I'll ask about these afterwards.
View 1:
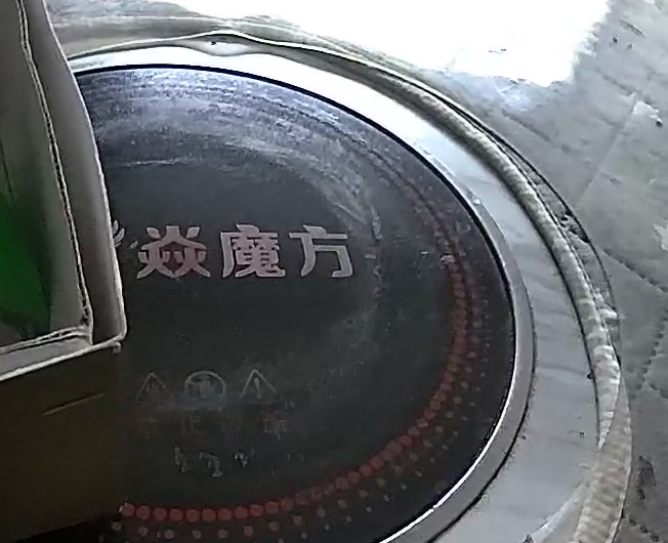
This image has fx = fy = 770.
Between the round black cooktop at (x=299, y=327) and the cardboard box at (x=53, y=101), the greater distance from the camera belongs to the round black cooktop.
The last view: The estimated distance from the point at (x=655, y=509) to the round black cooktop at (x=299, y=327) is 13 centimeters.
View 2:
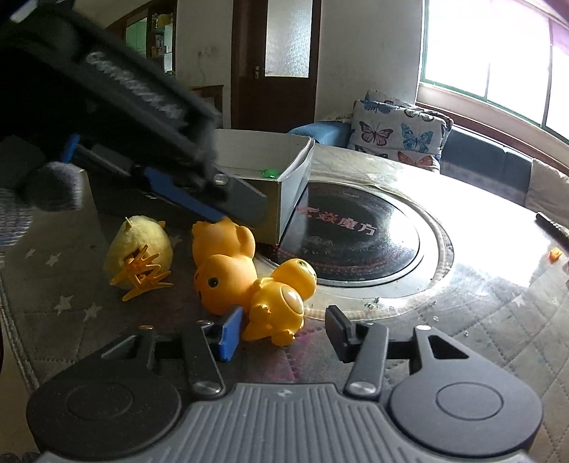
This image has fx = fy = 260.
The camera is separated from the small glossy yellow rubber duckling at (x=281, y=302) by 16 centimeters.
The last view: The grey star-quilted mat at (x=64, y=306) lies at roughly 18 centimeters from the camera.
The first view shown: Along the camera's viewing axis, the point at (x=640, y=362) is 26 centimeters out.
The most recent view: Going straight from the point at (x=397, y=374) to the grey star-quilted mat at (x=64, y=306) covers 29 centimeters.
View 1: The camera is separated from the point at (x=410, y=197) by 30 centimeters.
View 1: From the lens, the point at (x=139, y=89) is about 31 centimeters away.
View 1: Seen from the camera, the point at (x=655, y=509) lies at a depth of 22 centimeters.
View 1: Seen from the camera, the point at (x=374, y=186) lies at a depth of 29 centimeters.
